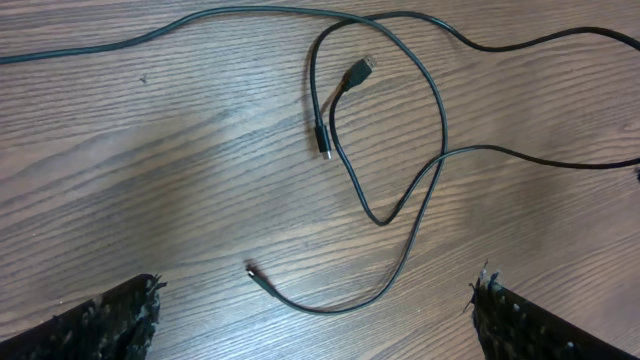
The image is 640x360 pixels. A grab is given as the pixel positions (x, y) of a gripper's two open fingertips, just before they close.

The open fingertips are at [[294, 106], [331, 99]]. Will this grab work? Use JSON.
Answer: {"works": true}

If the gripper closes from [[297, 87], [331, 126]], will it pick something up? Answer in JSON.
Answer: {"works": false, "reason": "slips"}

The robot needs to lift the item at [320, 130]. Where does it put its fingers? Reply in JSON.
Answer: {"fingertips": [[300, 109], [327, 105]]}

